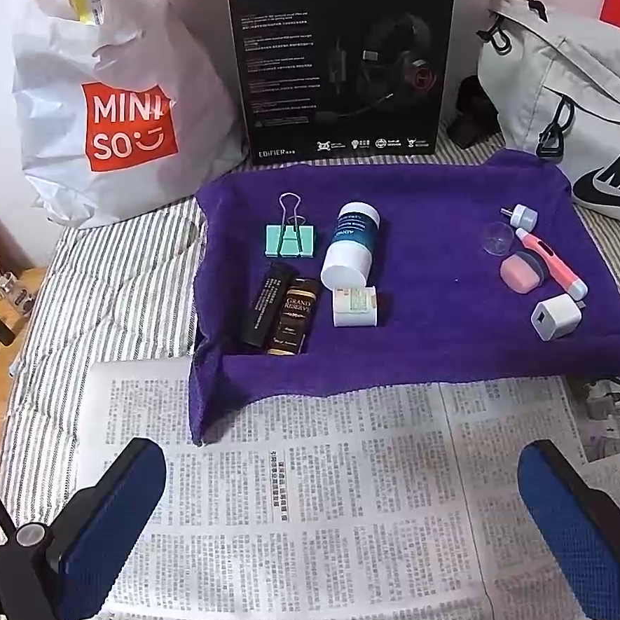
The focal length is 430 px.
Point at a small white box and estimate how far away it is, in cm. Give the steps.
Pixel: (355, 308)
Endpoints: (332, 308), (377, 306)
Span in pixels = sqrt((377 - 332)**2 + (308 - 306)**2) = 45 px
Actual span ~ 3.2 cm
Distance from the camera = focal length * actual span / span in pixels = 430 * 3.2 / 45 = 30.6 cm
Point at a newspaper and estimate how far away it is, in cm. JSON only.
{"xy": [322, 534], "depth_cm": 24.4}
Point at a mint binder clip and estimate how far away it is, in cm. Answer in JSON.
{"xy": [291, 236], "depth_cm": 36.4}
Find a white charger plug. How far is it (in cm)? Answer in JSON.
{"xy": [553, 317], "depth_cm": 29.7}
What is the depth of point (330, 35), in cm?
34.0
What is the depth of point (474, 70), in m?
0.467
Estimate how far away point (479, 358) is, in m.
0.275
